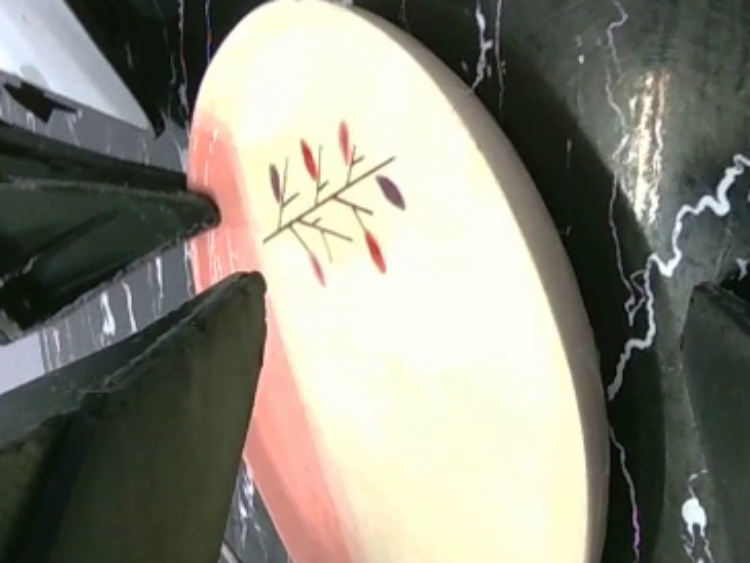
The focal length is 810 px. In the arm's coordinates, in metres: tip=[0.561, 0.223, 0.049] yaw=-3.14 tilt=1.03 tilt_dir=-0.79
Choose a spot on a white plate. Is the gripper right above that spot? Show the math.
White plate: at (430, 461)
Going straight down, the gripper lands at: (552, 267)
Offset right in the picture: about -0.055 m
Offset up in the picture: about -0.072 m
Picture right, in the arm's axes = (cos(yaw), sin(yaw)) = (cos(-3.14), sin(-3.14)) = (-1.000, -0.002)
Picture up, in the arm's axes = (-sin(yaw), cos(yaw)) = (0.002, -1.000)
Move = offset right * picture right + offset up * picture up = -0.055 * (-1.000, -0.002) + (-0.072) * (0.002, -1.000) = (0.055, 0.072) m
Goal = tip + move = (0.561, 0.223) + (0.055, 0.072) = (0.616, 0.295) m
Length of the move = sqrt(0.055^2 + 0.072^2) = 0.091 m
Lined up (within 0.02 m)? 0.091 >= 0.02, so no
